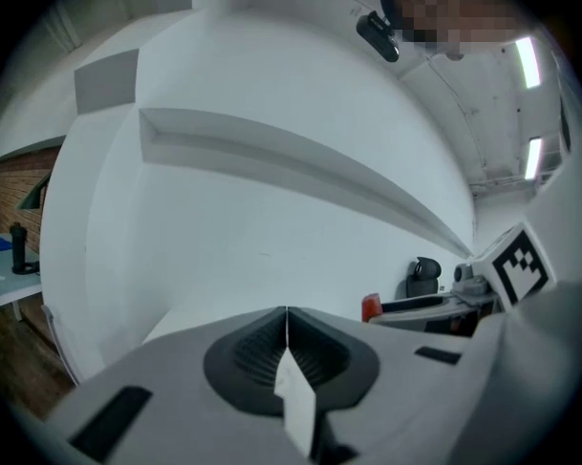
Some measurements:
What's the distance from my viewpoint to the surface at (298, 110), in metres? Somewhere near 0.445 m.
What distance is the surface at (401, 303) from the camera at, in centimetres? Close to 16.0 cm.
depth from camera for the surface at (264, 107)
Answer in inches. Estimated at 15.9 in.
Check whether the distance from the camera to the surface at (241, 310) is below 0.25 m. No
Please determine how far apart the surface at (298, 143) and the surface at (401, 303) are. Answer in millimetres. My estimate is 563 mm.
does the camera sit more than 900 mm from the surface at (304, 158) No
